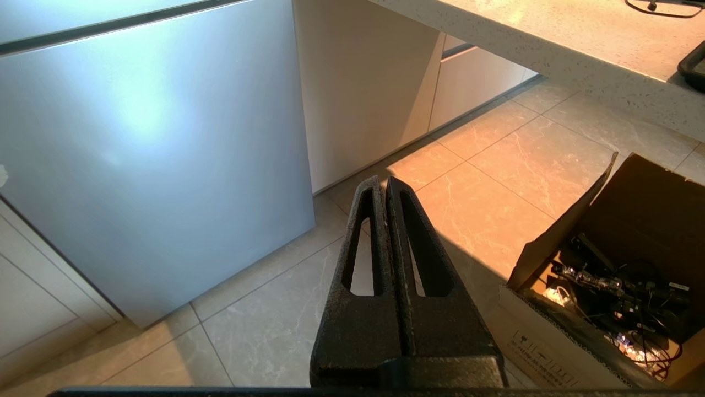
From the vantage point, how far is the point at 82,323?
0.970 metres

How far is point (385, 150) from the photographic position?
54.13 inches

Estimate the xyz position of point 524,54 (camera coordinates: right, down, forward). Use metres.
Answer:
(0.218, -0.180, 0.450)

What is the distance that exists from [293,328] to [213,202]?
1.409 feet

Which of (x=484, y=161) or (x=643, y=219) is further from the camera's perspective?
(x=484, y=161)

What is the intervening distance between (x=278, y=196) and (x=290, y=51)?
16.10 inches

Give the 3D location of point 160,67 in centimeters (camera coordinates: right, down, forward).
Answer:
(-34.9, -23.5, 64.8)

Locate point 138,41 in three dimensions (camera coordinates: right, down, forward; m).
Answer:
(-0.362, -0.263, 0.604)

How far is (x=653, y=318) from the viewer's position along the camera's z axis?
3.318 ft

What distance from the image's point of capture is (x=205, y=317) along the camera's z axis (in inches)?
41.39

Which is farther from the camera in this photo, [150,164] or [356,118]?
[356,118]

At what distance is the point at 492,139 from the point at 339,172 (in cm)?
76.6

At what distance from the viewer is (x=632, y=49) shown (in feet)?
1.331

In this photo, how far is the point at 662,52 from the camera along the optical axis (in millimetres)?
399

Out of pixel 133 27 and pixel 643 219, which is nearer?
pixel 133 27

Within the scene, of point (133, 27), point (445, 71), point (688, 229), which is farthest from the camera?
point (445, 71)

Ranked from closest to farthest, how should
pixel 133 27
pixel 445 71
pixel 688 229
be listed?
pixel 133 27
pixel 688 229
pixel 445 71

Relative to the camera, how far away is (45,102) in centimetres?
57.3

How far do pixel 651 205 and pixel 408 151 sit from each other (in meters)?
0.851

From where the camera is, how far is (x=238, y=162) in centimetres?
87.9

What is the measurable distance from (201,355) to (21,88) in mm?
751

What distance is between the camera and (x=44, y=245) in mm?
784

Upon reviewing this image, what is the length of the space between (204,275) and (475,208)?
95.5cm
